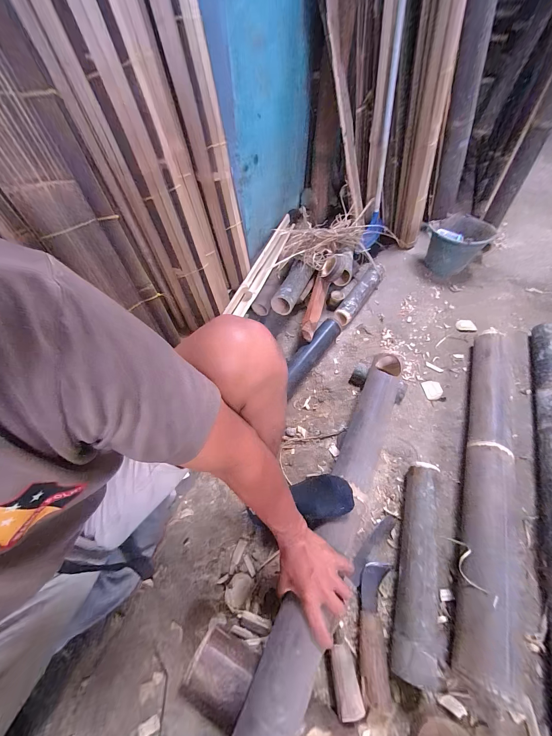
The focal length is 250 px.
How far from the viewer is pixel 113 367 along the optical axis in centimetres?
15.5

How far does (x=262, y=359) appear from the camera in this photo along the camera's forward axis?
309mm

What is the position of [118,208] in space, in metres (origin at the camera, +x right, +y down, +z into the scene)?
(-0.381, -0.387, 0.616)

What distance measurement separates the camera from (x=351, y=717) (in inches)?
15.49

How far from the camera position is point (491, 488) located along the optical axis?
0.535 meters

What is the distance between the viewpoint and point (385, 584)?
0.511 m

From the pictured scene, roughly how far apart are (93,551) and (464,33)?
5.931 feet

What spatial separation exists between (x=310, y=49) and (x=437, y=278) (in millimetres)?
884

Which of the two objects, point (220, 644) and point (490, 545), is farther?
point (490, 545)

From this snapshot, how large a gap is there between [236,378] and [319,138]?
3.728 ft

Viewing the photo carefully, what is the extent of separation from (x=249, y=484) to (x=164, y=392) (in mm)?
203

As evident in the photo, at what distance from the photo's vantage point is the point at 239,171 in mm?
776

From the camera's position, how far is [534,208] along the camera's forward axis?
159.7 centimetres

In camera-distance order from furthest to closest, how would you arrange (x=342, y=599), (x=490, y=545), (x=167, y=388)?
(x=490, y=545) → (x=342, y=599) → (x=167, y=388)

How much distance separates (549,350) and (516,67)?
1.320m

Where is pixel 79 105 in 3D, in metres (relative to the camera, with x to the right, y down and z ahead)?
(-0.388, -0.519, 0.502)

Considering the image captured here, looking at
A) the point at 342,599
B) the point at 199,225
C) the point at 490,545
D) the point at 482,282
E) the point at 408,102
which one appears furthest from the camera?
the point at 482,282

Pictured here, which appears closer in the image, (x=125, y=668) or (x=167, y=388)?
(x=167, y=388)

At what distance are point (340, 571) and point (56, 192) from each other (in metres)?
0.869

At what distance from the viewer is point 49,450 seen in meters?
0.154

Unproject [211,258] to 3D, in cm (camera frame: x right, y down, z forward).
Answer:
(-19.1, -32.5, 75.3)

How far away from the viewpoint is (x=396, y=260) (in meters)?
1.237

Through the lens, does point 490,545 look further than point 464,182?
No
